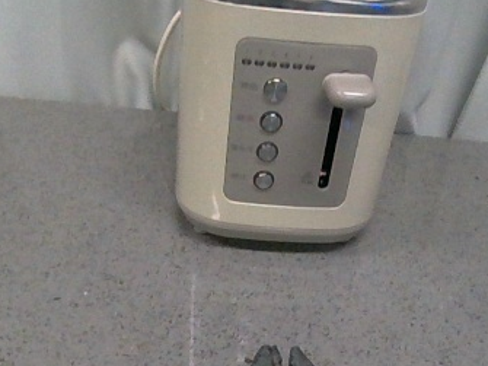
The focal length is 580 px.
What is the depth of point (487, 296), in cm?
41.3
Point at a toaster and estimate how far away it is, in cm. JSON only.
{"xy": [300, 24], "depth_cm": 33.6}
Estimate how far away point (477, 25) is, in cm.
58.2
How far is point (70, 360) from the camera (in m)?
0.33
